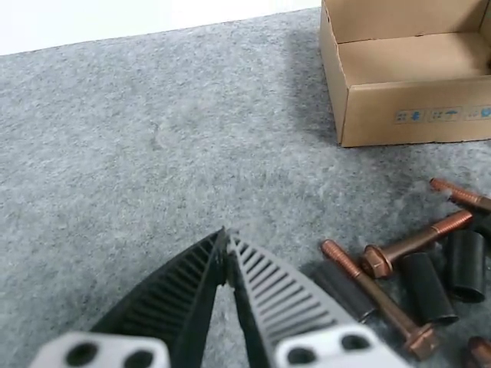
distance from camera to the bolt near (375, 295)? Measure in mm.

I'd say 180 mm.

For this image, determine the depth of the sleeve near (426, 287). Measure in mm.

It's about 174 mm away.

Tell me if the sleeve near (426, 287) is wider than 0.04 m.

No.

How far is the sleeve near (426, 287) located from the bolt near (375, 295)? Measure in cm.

approx 2.5 cm

